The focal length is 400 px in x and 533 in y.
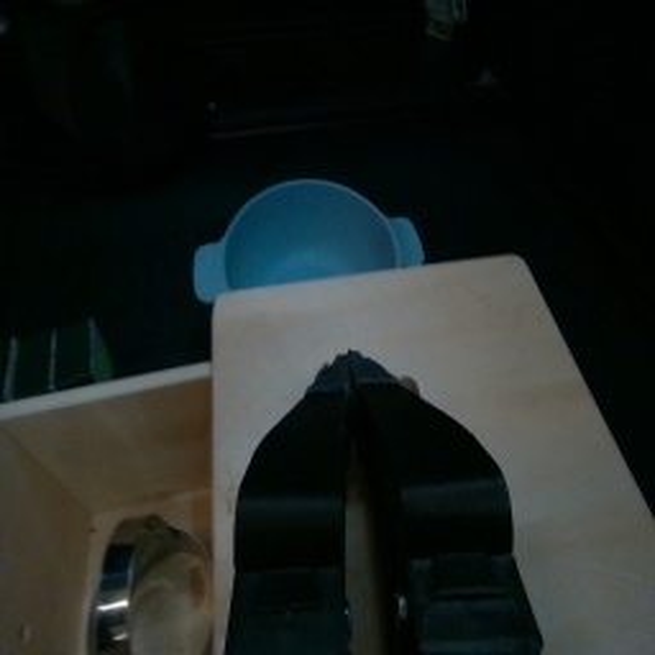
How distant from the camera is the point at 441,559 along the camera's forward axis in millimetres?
71

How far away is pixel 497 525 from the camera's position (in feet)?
0.232

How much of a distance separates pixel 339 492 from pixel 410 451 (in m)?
0.019

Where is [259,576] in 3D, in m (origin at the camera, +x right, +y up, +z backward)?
(-0.012, -0.033, -0.070)

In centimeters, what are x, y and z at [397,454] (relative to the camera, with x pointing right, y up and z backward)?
(1.5, -2.0, -8.3)

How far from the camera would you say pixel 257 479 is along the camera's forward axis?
0.075 metres

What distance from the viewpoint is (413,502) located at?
0.072 metres

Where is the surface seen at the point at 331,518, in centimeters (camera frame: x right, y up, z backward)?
(0.1, -2.5, -7.0)

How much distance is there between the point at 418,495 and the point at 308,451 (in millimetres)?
24

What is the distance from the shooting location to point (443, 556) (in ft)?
0.232

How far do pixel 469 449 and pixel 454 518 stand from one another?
0.015 metres

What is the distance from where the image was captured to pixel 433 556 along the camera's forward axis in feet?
0.232

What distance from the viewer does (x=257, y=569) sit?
0.230 feet

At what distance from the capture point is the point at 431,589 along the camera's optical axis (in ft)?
0.224

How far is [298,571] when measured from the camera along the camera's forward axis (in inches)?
2.76

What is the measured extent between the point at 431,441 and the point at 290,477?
3.1cm

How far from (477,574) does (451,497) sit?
0.41 inches

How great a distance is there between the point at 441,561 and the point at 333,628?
0.021 m
